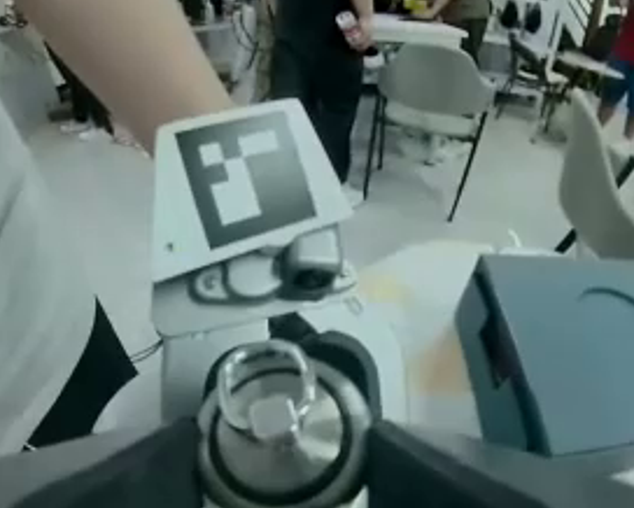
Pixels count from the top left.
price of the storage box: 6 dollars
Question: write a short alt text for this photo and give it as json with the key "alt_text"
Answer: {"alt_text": "close-up of a gripper at a round metal object with a ring on top, with a black and white marker and people in the background"}

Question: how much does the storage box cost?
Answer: the storage box costs 6 dollars.

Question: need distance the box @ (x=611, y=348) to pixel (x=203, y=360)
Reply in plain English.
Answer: The box @ (x=611, y=348) and pixel (x=203, y=360) are 9.6 in apart.

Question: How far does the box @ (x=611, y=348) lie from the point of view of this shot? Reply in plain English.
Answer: The camera depth at the box @ (x=611, y=348) is 7.3 in.

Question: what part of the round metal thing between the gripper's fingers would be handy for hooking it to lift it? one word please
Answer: ring

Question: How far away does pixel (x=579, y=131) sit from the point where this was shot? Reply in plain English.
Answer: Pixel (x=579, y=131) lies at roughly 26.3 in from the camera.

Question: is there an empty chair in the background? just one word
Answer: yes

